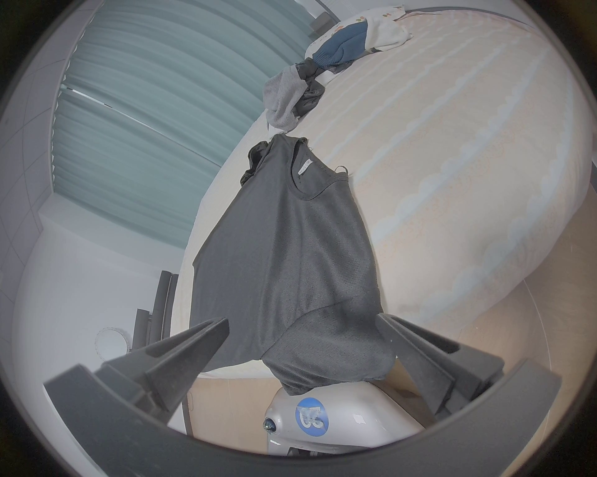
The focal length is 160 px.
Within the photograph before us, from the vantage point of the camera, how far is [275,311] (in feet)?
0.575

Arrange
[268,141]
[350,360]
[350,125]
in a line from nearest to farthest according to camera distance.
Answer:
[350,360]
[350,125]
[268,141]

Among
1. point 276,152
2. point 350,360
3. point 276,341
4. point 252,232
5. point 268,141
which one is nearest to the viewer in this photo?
point 350,360

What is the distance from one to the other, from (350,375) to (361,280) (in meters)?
0.095

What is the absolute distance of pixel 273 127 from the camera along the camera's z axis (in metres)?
0.406

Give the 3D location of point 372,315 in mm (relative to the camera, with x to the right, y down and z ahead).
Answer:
(60, 61, 115)

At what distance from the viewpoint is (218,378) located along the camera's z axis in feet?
1.085

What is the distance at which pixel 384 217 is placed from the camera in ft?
0.451

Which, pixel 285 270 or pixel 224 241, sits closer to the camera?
pixel 285 270

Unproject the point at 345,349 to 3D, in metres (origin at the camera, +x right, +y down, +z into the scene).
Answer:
(0.041, 0.098, 0.122)

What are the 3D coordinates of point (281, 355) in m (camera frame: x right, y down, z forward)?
(-0.020, 0.137, 0.163)

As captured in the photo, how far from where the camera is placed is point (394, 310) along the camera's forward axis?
0.353ft

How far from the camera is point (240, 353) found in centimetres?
21.2

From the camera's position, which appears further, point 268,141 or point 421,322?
point 268,141

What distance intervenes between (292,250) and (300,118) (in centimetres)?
38.9

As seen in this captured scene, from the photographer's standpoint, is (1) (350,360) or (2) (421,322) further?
(1) (350,360)

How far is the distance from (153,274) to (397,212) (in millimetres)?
2799

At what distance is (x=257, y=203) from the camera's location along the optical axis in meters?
0.339

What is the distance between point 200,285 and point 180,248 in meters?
2.504

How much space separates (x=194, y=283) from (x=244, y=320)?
43.6cm

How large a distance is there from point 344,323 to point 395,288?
5.2 centimetres

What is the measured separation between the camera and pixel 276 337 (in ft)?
0.557

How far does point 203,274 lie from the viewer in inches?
18.07
